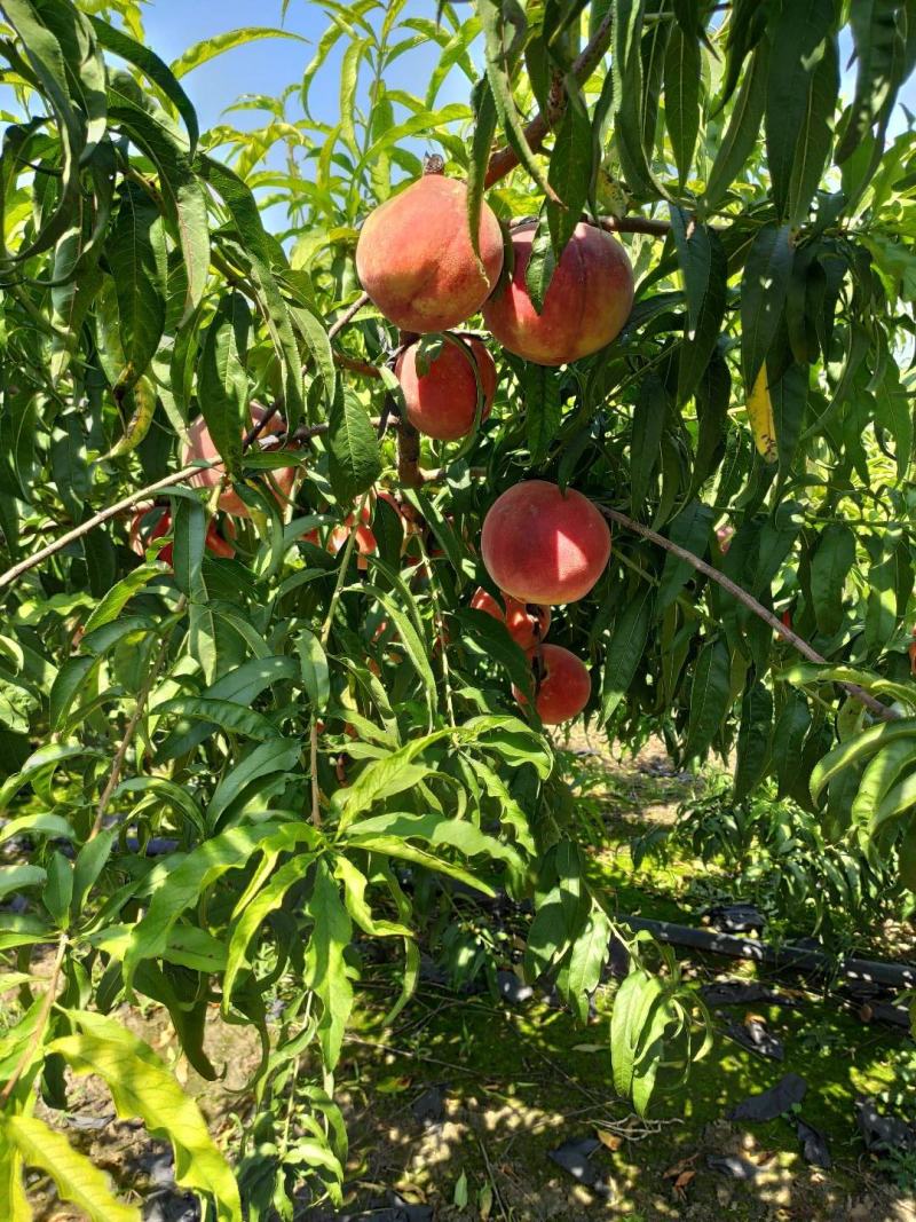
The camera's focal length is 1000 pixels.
How far off is the spot at [253, 782] from whoever took this picture?
=> Close to 43.4 centimeters.
please estimate depth for the ripe red peach at [428, 255]
=> Somewhere near 49.2 centimeters.
Camera distance of the tree branch at [747, 604]?
=> Estimated at 54.8 centimeters.
depth check: the spot at [184, 535] beyond the spot at [150, 244]?
=> yes
What's the range from the camera to the green leaf at [260, 275]?
=> The camera is 40.6 centimeters from the green leaf at [260, 275].
How far is the ripe red peach at [428, 255] away from the tree branch at [747, 604]?
=> roughly 24.9 centimeters
depth from camera for the spot at [788, 408]
=> 49.7 centimeters or so.
